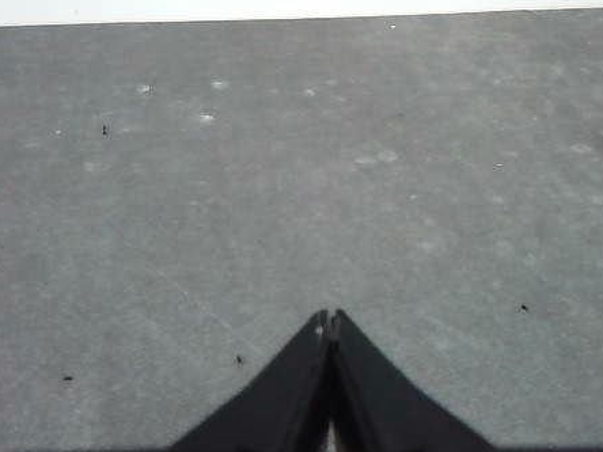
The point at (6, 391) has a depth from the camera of 27.0 cm.
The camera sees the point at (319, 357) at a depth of 10.9 cm.
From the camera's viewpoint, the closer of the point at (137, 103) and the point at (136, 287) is the point at (136, 287).
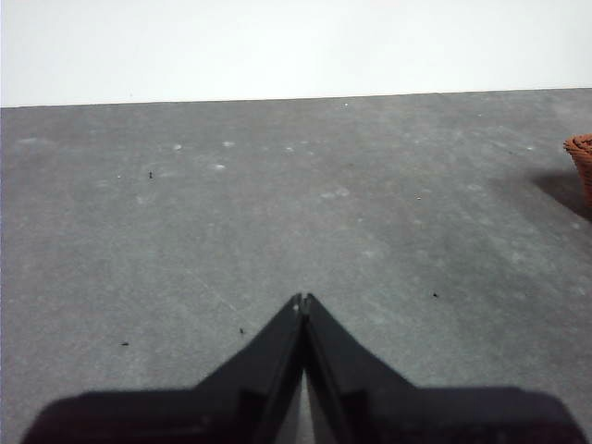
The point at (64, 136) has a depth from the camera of 55.8 cm.
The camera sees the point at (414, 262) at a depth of 35.4 cm.
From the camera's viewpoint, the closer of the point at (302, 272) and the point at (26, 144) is the point at (302, 272).
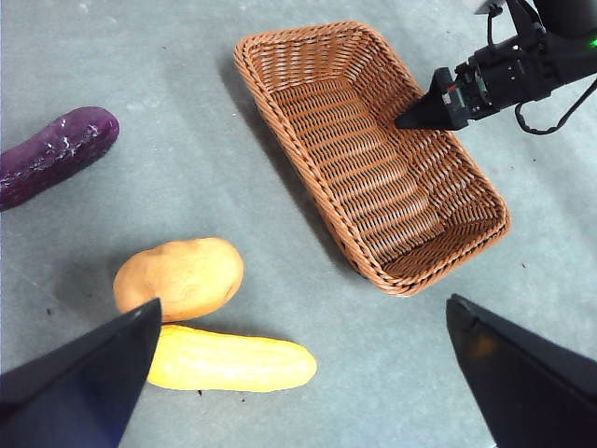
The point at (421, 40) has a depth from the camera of 64.0 cm.
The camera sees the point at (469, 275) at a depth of 46.7 cm.
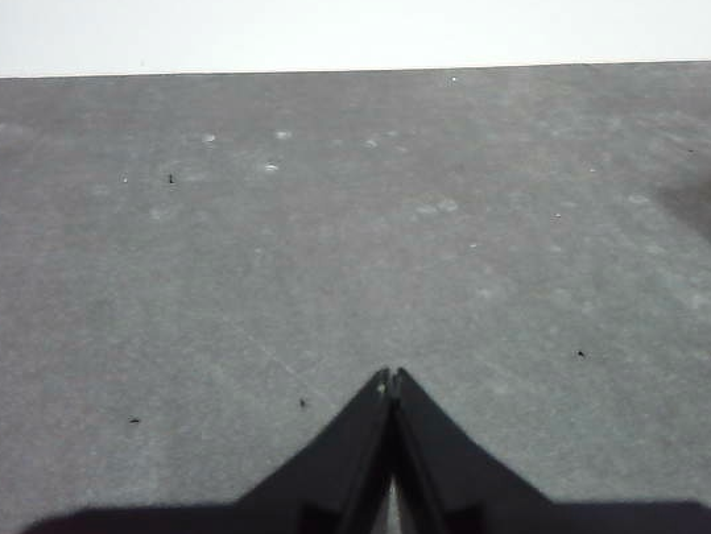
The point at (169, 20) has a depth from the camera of 67.3 cm.
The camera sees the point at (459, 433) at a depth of 9.6 cm.
